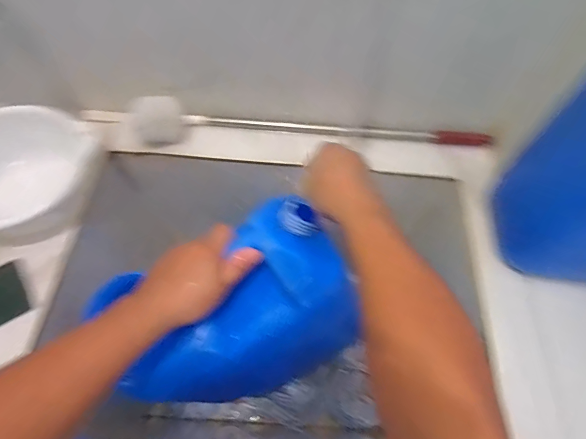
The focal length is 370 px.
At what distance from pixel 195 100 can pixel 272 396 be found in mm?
606

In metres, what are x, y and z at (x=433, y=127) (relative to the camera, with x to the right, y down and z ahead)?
(0.245, -0.161, 0.650)

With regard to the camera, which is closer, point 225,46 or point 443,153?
point 225,46

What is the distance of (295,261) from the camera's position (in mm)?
450

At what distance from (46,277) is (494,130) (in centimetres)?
72.8

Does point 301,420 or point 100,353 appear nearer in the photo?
point 100,353

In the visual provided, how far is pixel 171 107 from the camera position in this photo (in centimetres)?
61.4

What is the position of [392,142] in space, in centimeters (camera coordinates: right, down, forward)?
(17.4, -13.6, 65.4)

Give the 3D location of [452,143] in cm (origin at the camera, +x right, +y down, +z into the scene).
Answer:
(27.8, -13.2, 64.9)

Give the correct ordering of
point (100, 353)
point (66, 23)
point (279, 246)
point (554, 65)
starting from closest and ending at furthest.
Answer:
1. point (100, 353)
2. point (279, 246)
3. point (66, 23)
4. point (554, 65)

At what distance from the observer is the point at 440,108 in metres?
0.640

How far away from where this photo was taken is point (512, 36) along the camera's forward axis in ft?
1.892

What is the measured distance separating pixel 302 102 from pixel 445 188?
0.283 metres

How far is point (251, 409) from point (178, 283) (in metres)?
0.525

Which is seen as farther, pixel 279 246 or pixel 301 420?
pixel 301 420

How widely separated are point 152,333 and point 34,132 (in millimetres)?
382

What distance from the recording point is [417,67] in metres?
0.628

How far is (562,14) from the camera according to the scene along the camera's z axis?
0.541 meters

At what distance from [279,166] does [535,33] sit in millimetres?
440

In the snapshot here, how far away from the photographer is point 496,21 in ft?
1.888

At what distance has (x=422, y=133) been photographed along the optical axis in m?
0.652

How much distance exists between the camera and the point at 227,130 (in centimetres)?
63.0

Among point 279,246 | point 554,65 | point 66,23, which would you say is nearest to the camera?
point 279,246
